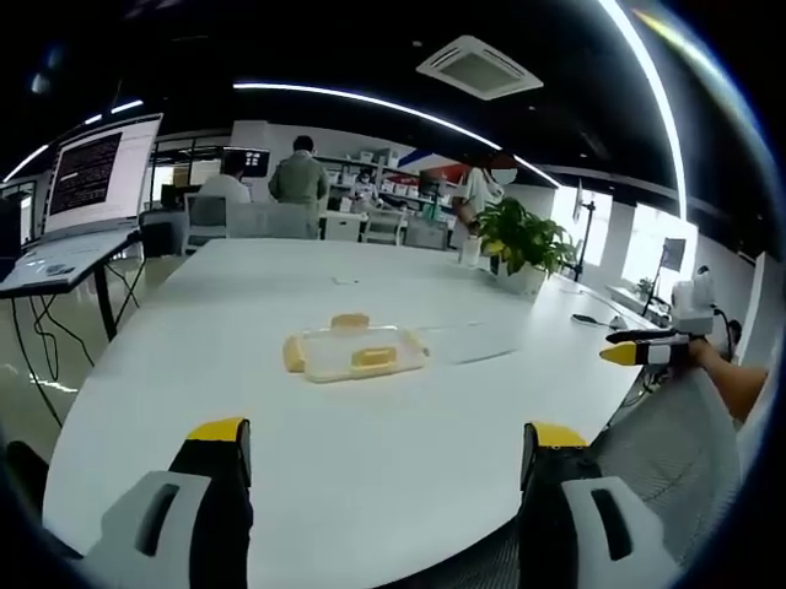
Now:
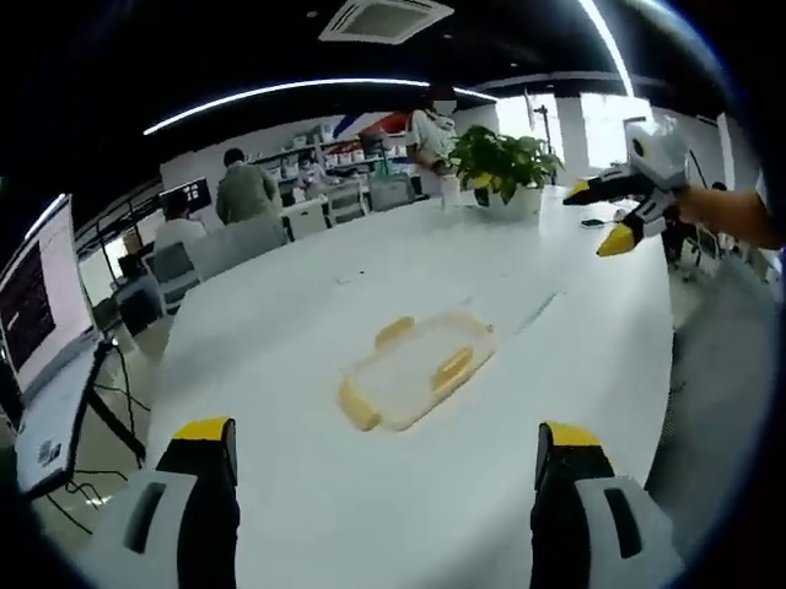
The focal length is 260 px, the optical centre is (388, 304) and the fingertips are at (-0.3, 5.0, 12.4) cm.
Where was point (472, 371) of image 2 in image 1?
[395, 370]
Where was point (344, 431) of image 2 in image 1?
[275, 368]
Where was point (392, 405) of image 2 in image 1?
[319, 365]
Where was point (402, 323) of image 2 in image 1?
[358, 317]
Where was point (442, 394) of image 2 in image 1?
[361, 373]
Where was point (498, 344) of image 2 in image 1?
[428, 364]
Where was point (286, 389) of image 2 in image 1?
[251, 328]
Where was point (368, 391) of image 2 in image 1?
[304, 345]
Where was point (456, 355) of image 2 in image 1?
[381, 348]
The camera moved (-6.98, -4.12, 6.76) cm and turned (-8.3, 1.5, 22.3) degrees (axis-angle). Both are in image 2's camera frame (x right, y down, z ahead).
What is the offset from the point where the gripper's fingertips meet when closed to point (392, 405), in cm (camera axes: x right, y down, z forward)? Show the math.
Match in image 1: (319, 365)
Lens distortion: small
Without the rotation = (319, 365) rotated by (8.3, -1.5, -22.3) degrees = (335, 350)
Shift in x = 335 − 392 = -57 px
Pixels from centre = 335 − 388 = -53 px
Depth = (focal length × move right − pixels from centre × move ahead) / shift = (260 × (-6.98) − (-53) × 6.76) / (-57) = (-1814.8 − (-358.28)) / (-57) = -1456.52 / (-57) = 25.6 cm
Right of the camera ≈ 0.4 cm
Down from the camera ≈ 10.6 cm
From the fingertips = (right, down, depth) − fingertips = (0.4, 10.6, 25.6) − (-0.3, 5.0, 12.4) = (0.7, 5.6, 13.2) cm
Between the fingers? no
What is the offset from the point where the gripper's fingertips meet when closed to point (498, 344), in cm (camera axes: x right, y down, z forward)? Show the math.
Match in image 1: (428, 364)
Lens distortion: too large to triangulate
Estimated depth ≈ 29.9 cm
Right of the camera ≈ 13.5 cm
Down from the camera ≈ 5.0 cm
From the fingertips = (right, down, depth) − fingertips = (13.5, 5.0, 29.9) − (-0.3, 5.0, 12.4) = (13.8, 0.0, 17.5) cm
Between the fingers? no
